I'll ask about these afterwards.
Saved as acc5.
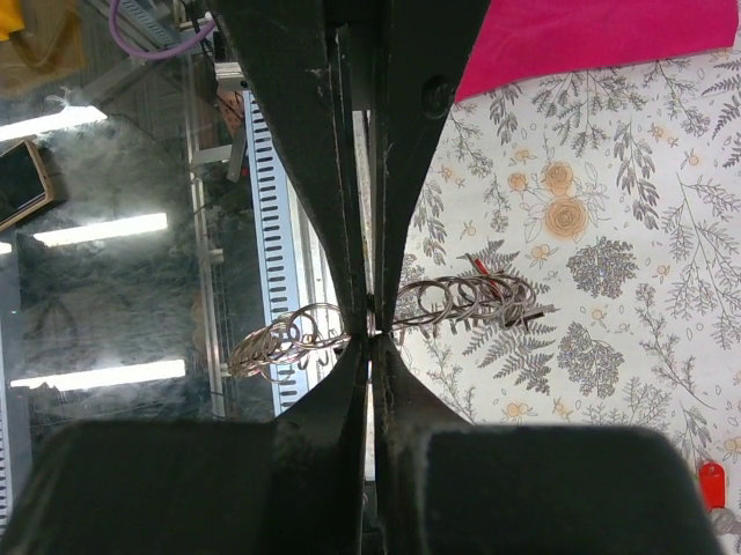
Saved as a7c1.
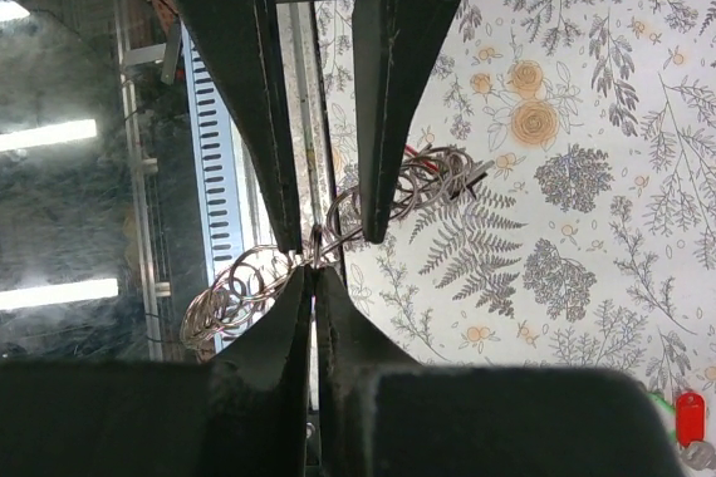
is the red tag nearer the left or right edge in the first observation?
Right
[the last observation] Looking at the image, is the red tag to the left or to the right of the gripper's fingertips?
Right
